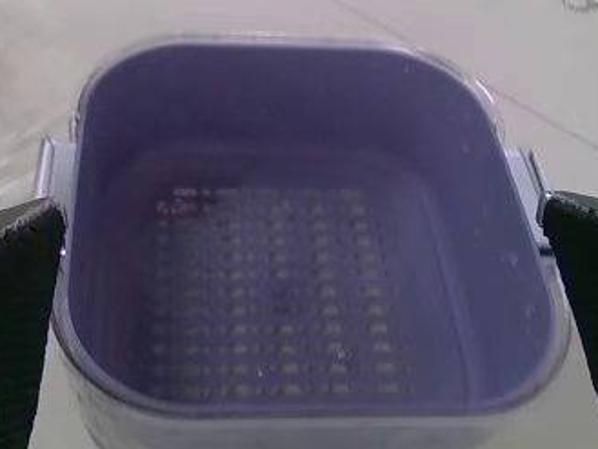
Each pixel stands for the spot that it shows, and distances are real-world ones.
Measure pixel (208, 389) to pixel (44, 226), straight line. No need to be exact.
A string stretched from pixel (208, 389) to pixel (44, 226) would measure 0.16 meters.
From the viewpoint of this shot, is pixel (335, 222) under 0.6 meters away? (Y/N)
Y
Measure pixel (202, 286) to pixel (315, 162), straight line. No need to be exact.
A string stretched from pixel (202, 286) to pixel (315, 162) would measure 0.07 meters.
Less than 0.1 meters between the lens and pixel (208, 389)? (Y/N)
N
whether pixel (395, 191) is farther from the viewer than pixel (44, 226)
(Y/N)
Y
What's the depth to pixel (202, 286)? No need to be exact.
From the look of it, pixel (202, 286) is 0.27 meters from the camera.
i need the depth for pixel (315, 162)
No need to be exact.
Pixel (315, 162) is at a depth of 0.30 meters.
